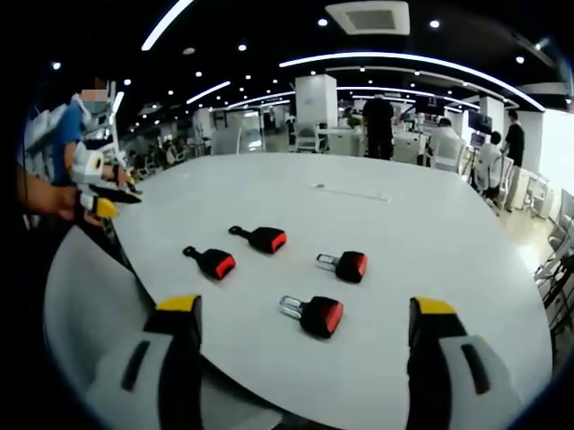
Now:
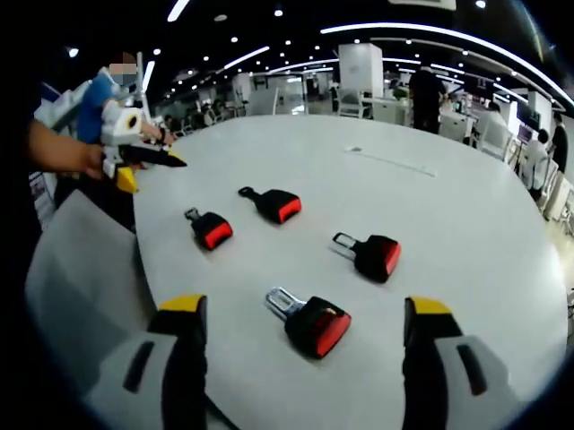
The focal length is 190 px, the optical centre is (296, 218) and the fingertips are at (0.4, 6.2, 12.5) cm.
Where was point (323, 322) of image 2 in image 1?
[326, 310]
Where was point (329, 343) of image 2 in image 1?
[334, 323]
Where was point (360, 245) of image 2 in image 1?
[336, 260]
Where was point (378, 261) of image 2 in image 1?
[352, 268]
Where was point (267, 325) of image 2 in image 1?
[282, 324]
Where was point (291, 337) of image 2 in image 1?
[305, 325]
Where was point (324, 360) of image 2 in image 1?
[331, 337]
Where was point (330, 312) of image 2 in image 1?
[328, 302]
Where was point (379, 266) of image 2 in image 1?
[354, 272]
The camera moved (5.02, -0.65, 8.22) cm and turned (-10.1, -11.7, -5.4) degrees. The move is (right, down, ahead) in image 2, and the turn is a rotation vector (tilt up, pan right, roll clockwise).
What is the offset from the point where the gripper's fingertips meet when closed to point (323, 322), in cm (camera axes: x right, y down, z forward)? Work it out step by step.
Same point in image 1: (326, 310)
Lens distortion: large, but it has little effect on this depth
With the camera's turn undone = (326, 310) rotated by (10.1, 11.7, 5.4) degrees = (357, 279)
Disparity in y = 279 - 322 = -43 px
Pixels from centre = 279 - 218 = 61 px
Depth = (focal length * move down - pixels from centre * move ahead) / disparity = (190 * (-0.65) - 61 * 8.22) / (-43) = (-123.5 - 501.42) / (-43) = -624.92 / (-43) = 14.5 cm
Right of the camera: about 2.3 cm
Down from the camera: about 9.1 cm
From the fingertips = (right, down, depth) - fingertips = (2.3, 9.1, 14.5) - (0.4, 6.2, 12.5) = (1.9, 2.9, 2.0) cm
Would the fingertips close on that exact spot? no
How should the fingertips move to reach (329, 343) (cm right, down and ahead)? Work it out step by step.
Same point in image 1: (334, 323)
Lens distortion: too large to triangulate
Depth by eye: about 13.3 cm
Right of the camera: about 2.8 cm
Down from the camera: about 10.6 cm
From the fingertips = (right, down, depth) - fingertips = (2.8, 10.6, 13.3) - (0.4, 6.2, 12.5) = (2.4, 4.4, 0.8) cm
Would the fingertips close on that exact spot? no
